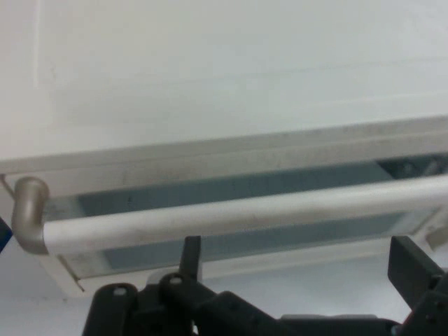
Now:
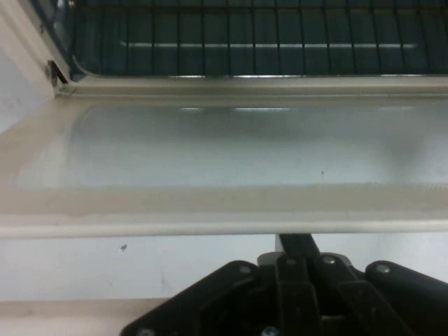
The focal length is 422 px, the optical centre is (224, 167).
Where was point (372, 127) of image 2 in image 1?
[325, 281]
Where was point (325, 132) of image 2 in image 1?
[291, 290]
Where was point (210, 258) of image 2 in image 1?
out of view
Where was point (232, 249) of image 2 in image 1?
out of view
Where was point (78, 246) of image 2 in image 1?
out of view
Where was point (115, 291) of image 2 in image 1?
out of view
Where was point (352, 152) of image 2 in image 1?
[314, 303]
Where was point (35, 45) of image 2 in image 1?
[74, 265]
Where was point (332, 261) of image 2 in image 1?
on the gripper
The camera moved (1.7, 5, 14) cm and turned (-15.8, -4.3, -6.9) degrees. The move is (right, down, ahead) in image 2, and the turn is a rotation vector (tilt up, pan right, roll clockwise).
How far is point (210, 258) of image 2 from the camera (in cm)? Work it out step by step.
Match in image 1: out of view, so can't triangulate
Depth by eye ≈ 37.7 cm
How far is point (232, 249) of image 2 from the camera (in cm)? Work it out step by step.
Match in image 1: out of view, so can't triangulate
Depth by eye ≈ 38.0 cm
